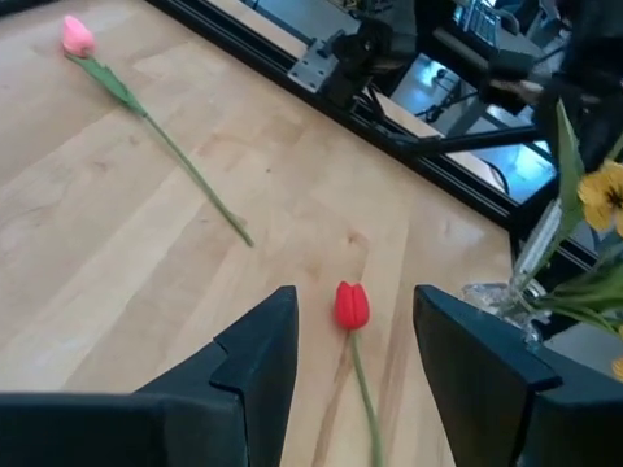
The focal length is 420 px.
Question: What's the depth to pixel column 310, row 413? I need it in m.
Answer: 0.353 metres

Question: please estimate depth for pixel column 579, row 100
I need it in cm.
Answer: 36.4 centimetres

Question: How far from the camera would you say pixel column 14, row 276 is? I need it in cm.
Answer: 31.4 centimetres

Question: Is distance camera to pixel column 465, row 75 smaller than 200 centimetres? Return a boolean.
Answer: True

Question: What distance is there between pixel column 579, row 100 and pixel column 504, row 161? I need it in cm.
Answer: 49.3 centimetres

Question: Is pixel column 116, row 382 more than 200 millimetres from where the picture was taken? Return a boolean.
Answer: True

